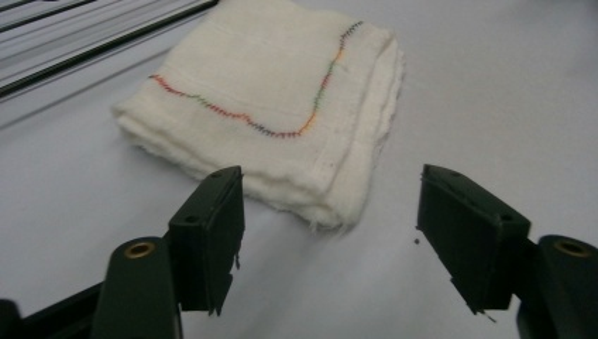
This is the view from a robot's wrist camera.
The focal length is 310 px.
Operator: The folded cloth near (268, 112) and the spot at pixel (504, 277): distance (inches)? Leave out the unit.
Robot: 5.1
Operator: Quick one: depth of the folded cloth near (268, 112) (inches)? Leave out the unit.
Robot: 6.6
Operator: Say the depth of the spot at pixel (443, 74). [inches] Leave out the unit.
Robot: 8.7
